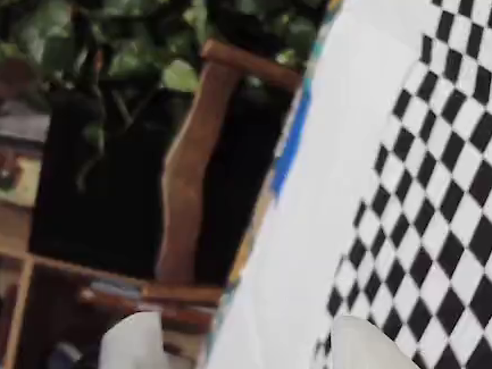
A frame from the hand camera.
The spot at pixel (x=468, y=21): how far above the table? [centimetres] 0.0
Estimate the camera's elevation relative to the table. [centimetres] 17.2
